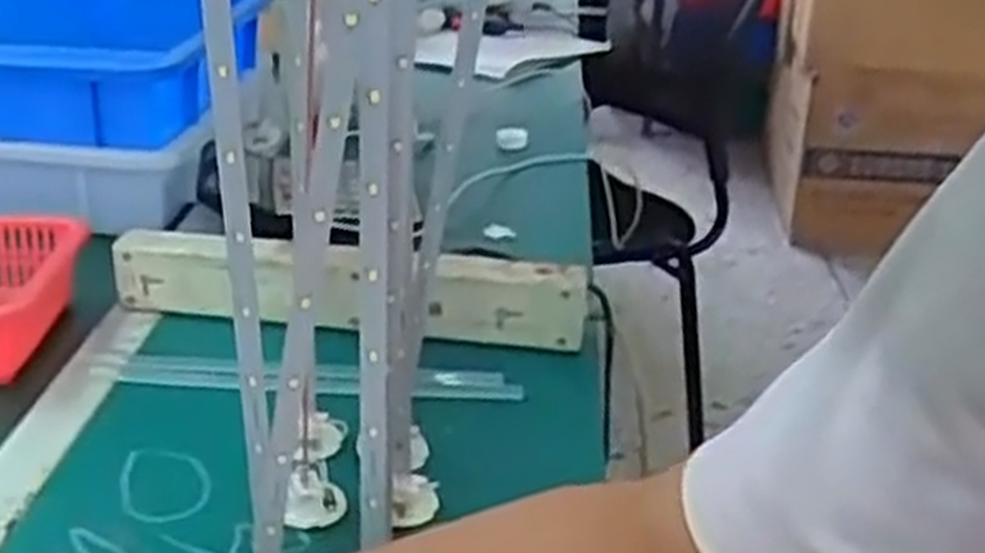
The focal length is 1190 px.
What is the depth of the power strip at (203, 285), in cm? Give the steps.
Opposite edges: (113, 264), (589, 311)
Actual size ≈ 32.0 cm
Size in pixels = √((589 - 113)² + (311 - 264)²) = 478 px
Depth = focal length · actual size / size in pixels = 1190 · 32.0 / 478 = 79.7 cm
